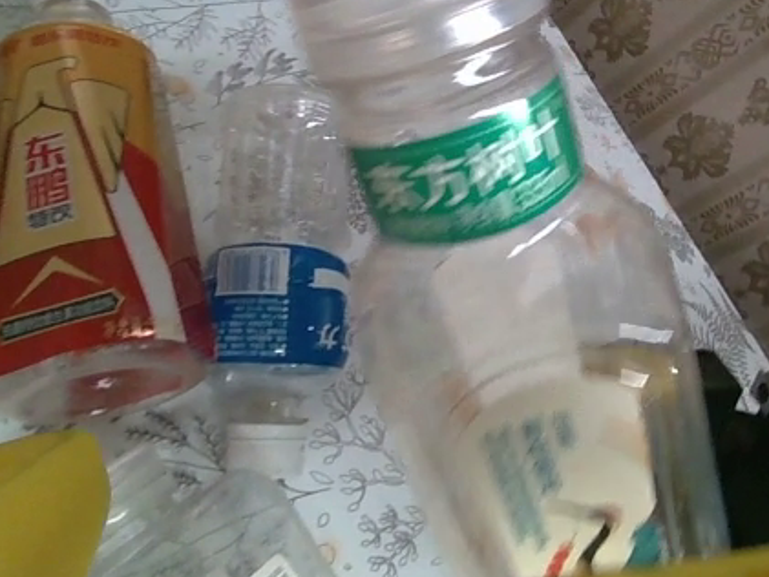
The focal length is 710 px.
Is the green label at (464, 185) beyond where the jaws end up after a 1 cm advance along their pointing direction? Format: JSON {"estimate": true}
